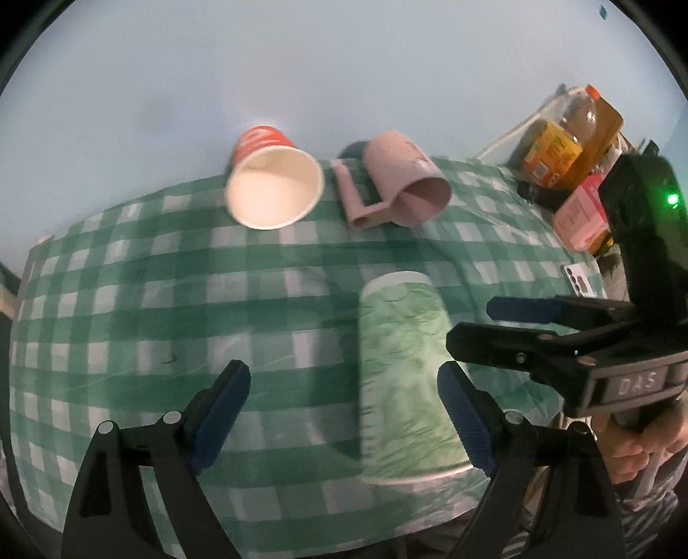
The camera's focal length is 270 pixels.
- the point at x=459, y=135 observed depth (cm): 33.4
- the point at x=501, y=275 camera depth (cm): 27.3
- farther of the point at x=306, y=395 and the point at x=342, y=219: point at x=342, y=219
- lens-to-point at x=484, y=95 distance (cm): 26.5
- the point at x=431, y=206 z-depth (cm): 28.0
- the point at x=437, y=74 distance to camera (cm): 23.1
